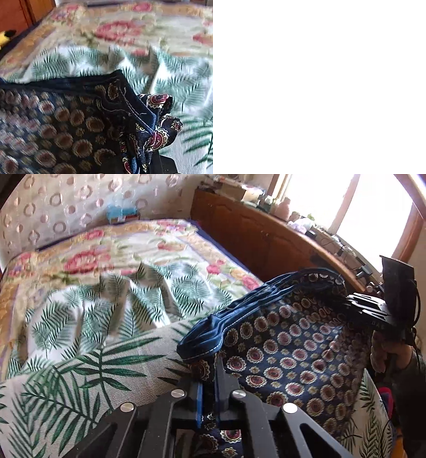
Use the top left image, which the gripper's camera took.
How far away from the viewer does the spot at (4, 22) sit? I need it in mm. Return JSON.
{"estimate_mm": 1067}
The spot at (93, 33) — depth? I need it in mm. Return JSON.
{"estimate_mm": 949}
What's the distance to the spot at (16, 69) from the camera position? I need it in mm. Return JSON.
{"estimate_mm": 792}
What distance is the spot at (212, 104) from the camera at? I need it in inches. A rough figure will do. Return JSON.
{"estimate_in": 18}
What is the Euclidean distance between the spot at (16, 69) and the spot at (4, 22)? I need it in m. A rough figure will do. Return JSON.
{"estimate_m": 0.51}
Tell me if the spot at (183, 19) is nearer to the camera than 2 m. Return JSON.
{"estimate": true}
